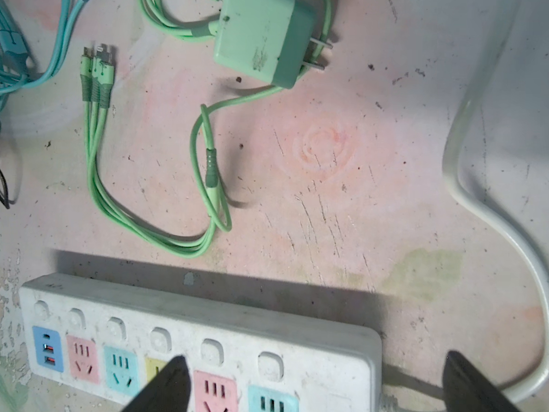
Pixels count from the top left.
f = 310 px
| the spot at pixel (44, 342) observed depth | 29 centimetres |
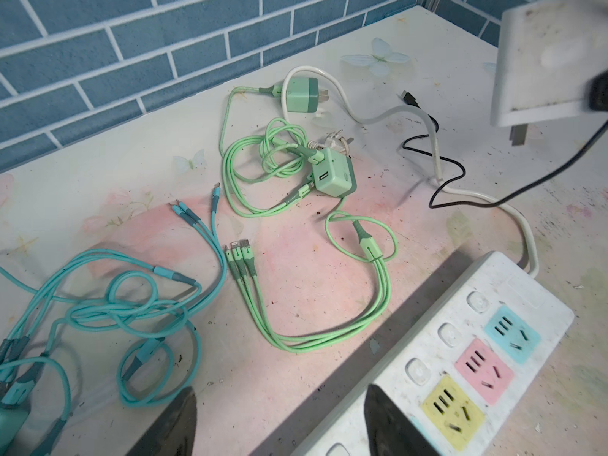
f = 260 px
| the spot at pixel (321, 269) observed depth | 27 centimetres |
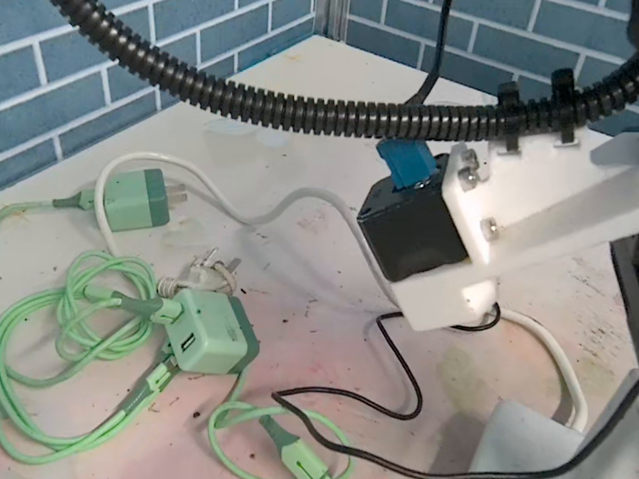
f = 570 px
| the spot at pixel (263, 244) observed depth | 43 centimetres |
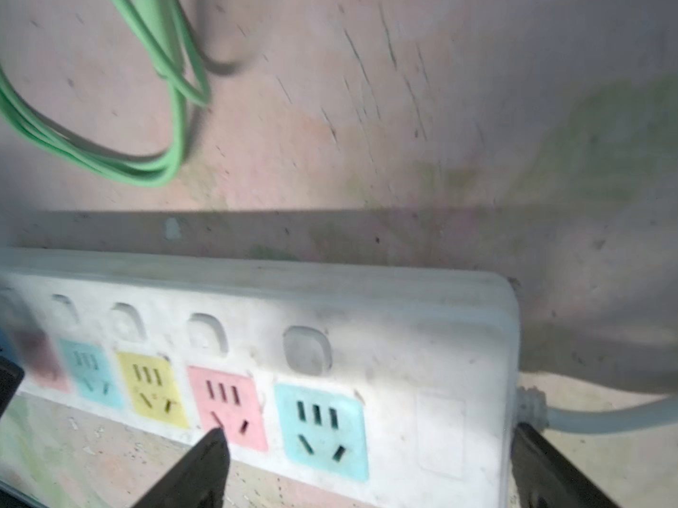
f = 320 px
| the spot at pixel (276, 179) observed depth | 13 centimetres |
